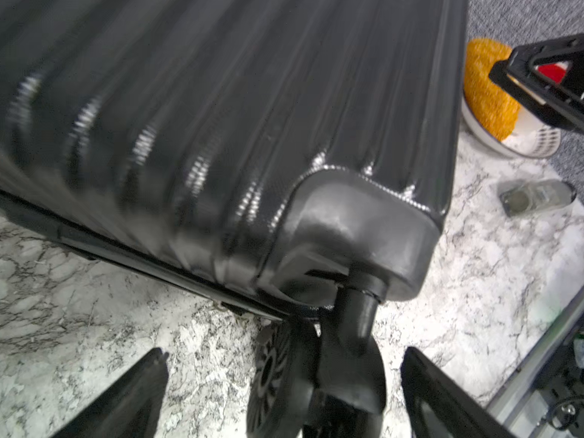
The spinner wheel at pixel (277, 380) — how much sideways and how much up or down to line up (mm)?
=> left: 0 and down: 7
